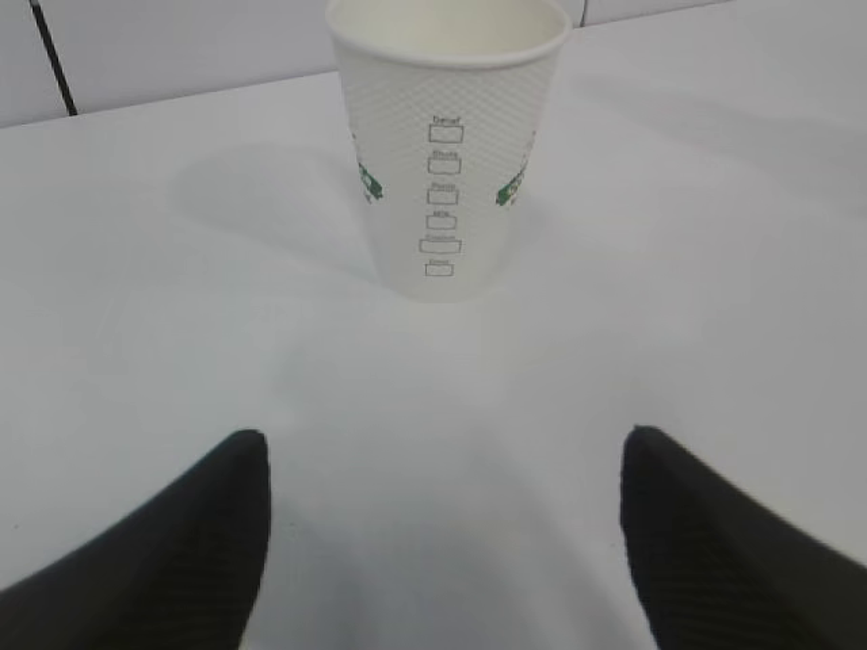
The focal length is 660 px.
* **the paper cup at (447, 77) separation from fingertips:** 125 mm
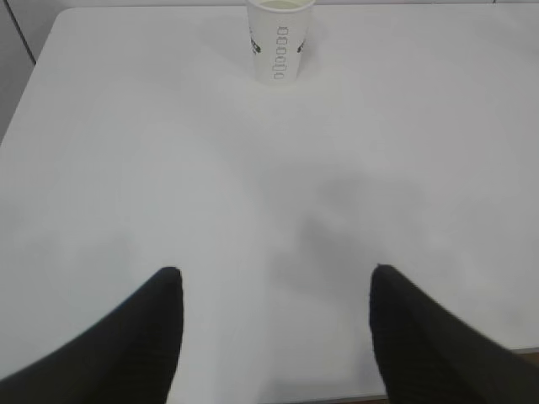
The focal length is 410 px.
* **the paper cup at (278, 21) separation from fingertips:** 325 mm
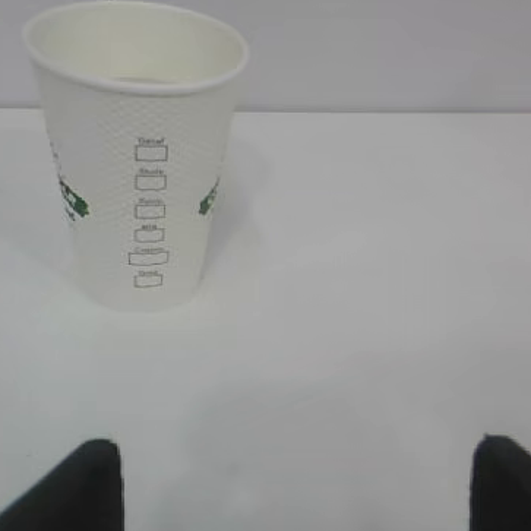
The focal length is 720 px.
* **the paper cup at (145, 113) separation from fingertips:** 178 mm
